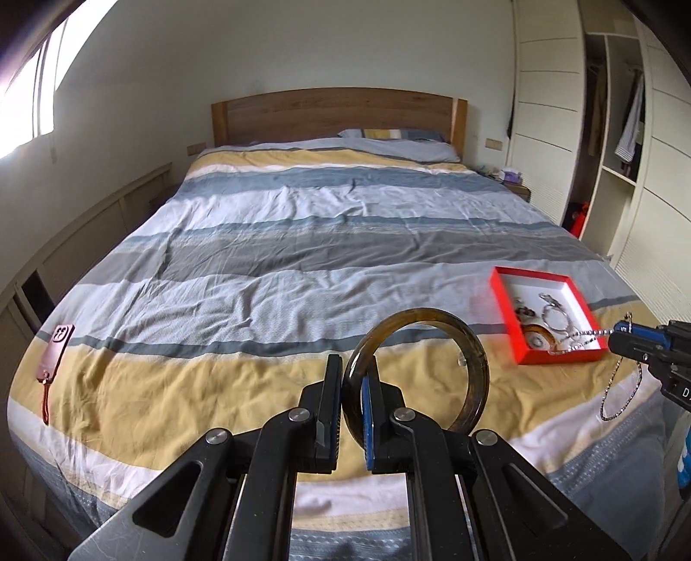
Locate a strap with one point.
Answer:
(54, 352)

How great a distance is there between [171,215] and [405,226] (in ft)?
2.648

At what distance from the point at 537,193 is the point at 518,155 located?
15.79 inches

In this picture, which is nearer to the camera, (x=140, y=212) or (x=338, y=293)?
(x=338, y=293)

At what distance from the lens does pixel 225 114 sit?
142.0 centimetres

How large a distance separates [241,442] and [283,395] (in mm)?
249

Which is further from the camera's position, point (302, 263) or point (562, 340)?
point (302, 263)

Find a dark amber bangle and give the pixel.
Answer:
[471,350]

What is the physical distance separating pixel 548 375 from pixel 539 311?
15.4 centimetres

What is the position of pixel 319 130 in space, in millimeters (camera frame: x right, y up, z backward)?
(-221, 1134, -1595)

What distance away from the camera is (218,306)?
1.370ft

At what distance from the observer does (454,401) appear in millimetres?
283

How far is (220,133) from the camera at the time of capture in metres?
1.499

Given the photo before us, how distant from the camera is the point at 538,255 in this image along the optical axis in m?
0.583

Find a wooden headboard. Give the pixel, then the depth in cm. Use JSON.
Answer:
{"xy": [337, 112], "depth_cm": 152.6}

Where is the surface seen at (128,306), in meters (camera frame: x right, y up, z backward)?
(-0.442, -0.025, -0.390)

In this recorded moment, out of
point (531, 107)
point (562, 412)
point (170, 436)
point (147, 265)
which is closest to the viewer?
point (170, 436)

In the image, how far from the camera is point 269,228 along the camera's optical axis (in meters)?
0.662

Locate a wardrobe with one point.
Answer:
(622,143)

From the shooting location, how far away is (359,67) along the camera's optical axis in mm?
1353

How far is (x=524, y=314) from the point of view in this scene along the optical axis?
1.358ft
